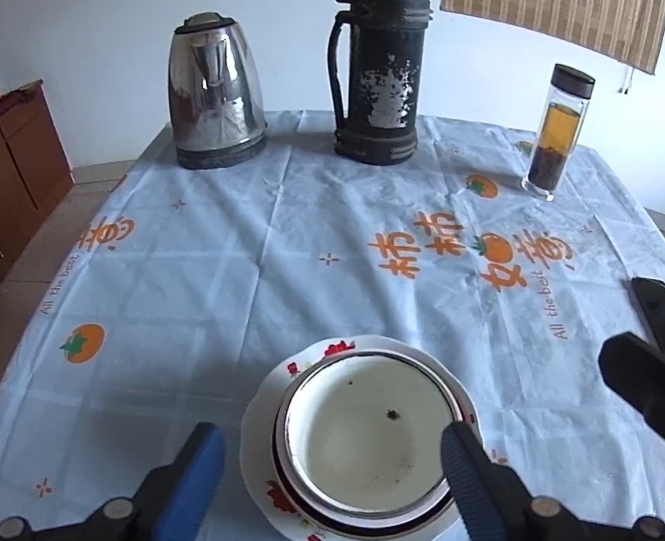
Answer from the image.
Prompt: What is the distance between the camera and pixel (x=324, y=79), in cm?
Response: 176.7

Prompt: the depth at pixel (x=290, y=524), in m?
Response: 0.221

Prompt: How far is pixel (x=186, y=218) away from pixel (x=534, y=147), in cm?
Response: 53.6

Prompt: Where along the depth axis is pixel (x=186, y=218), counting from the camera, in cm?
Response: 51.8

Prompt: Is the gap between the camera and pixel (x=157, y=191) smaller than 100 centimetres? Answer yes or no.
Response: yes

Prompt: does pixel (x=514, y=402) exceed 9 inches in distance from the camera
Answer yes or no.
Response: yes

